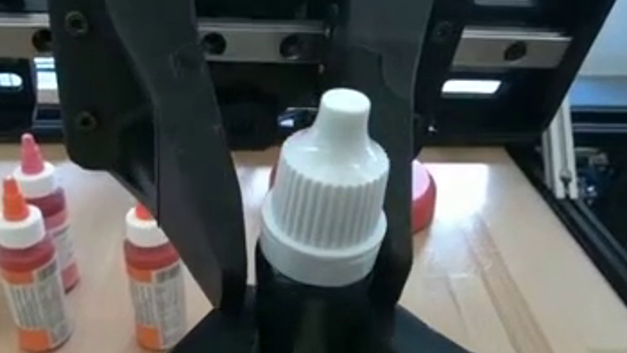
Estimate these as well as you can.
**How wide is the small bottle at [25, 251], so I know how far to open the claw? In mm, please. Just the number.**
33

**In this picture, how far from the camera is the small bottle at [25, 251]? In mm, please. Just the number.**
340

